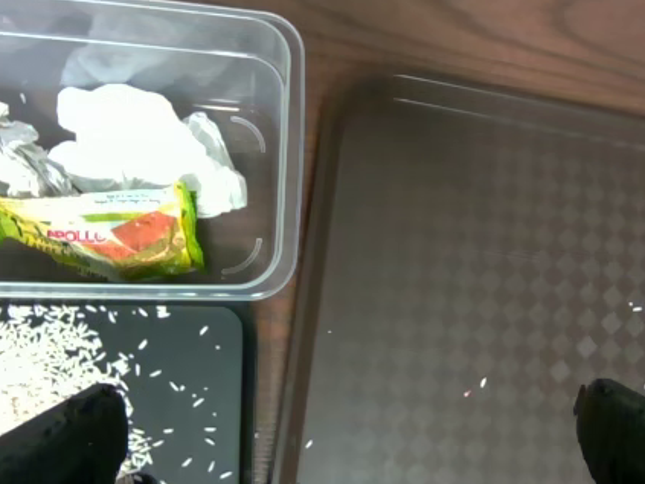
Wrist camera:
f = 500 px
The distance between the lens and the surface at 394,107 is 33 cm.
From the lens, the surface at 334,144 is about 32 cm away.
In camera coordinates, the surface at 334,354 has a depth of 31 cm.
